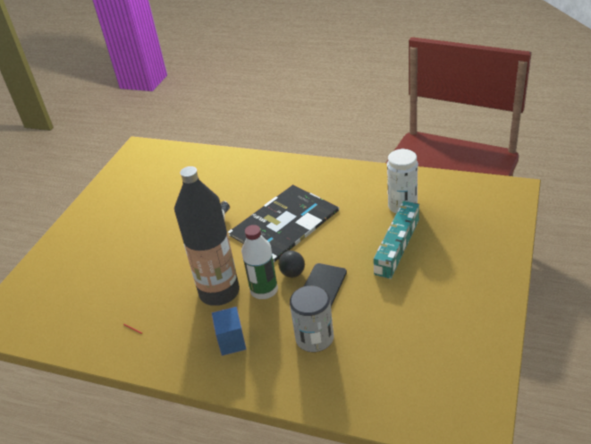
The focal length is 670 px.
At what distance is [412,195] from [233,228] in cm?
41.4

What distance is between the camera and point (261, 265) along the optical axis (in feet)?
4.358

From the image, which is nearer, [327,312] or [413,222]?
[327,312]

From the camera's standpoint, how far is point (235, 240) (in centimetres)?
153.8

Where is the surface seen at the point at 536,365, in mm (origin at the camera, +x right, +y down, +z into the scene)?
(819, 489, 2296)

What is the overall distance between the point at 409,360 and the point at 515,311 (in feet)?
0.780

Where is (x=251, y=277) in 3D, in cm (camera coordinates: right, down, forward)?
(-8.8, 11.2, 135.5)

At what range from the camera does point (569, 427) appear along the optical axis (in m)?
2.109

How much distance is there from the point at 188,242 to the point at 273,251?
9.93 inches

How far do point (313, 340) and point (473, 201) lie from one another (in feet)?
1.820

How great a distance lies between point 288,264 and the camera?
4.560ft

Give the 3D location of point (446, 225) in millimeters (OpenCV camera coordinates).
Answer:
(337, 7, 1502)

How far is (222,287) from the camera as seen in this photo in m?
1.359

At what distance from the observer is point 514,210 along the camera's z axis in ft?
4.967

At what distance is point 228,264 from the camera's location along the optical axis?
1.342 meters

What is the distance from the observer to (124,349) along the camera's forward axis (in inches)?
52.15

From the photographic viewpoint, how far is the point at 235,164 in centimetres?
177.0

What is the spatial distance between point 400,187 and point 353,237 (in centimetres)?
15.1

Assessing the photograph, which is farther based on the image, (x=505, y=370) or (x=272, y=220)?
(x=272, y=220)

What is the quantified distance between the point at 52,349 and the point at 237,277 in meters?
0.395
